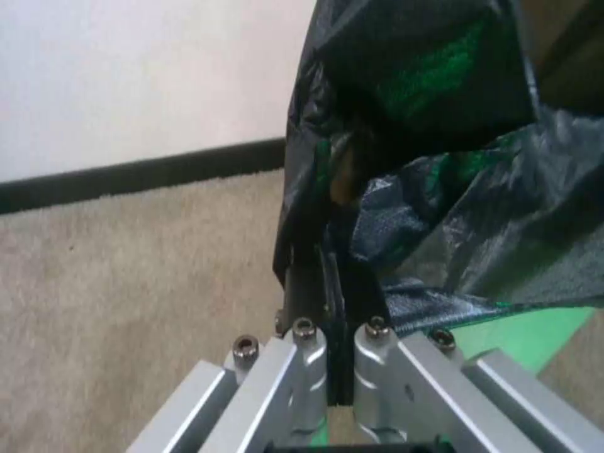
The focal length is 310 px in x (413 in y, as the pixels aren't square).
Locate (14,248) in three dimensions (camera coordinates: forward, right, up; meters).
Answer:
(0.536, -0.509, -0.026)

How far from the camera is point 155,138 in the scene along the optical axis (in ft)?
2.01

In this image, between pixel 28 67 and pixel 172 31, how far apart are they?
0.24m

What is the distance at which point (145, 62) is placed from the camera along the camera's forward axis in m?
0.53

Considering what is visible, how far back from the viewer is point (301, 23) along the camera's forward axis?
52.6 cm

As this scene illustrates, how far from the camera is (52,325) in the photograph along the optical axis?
44.0cm

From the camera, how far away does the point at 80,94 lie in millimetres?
544

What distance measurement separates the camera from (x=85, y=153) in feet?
2.01

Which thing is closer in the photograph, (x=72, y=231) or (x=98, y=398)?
(x=98, y=398)

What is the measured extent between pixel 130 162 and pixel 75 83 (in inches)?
5.56

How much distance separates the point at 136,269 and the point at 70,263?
0.395 ft

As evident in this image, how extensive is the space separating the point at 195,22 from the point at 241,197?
0.24 m

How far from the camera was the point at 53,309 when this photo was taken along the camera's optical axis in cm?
45.6

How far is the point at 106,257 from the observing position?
51.7 centimetres

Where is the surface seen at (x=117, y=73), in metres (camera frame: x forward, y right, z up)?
(0.533, -0.324, 0.206)

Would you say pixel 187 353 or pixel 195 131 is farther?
pixel 195 131

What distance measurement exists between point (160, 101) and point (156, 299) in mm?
287

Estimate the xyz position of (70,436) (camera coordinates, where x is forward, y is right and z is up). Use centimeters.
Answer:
(35.1, -26.8, -18.1)

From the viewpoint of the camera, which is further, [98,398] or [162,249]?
[162,249]

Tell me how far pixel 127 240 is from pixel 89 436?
0.26m

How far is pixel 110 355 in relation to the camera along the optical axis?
410 mm
